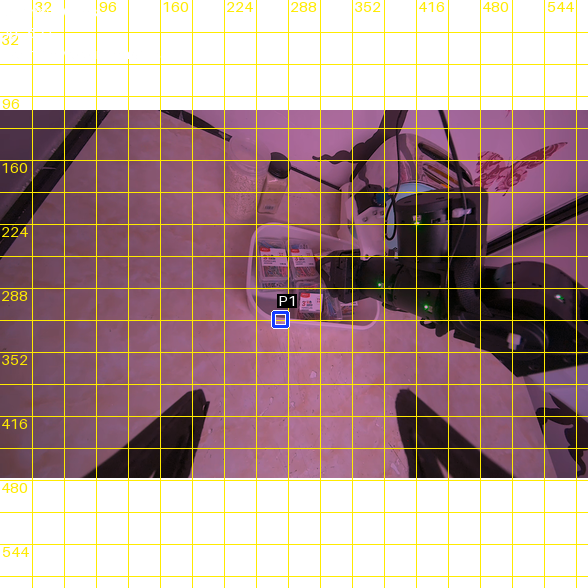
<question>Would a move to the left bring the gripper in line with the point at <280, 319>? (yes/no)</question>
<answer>yes</answer>
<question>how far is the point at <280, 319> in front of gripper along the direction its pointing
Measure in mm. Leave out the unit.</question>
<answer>181</answer>
